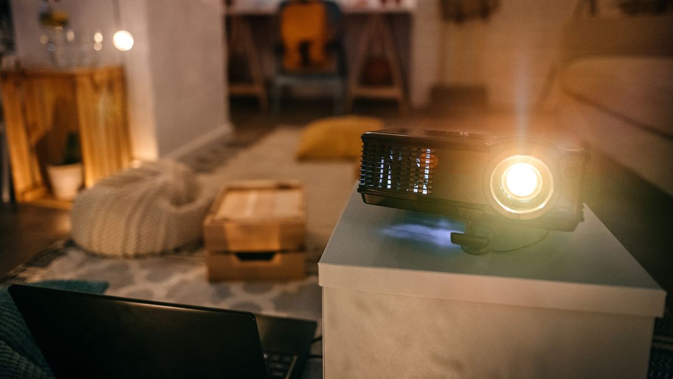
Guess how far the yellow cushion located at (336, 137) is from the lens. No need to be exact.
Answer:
It's roughly 369 cm from the lens.
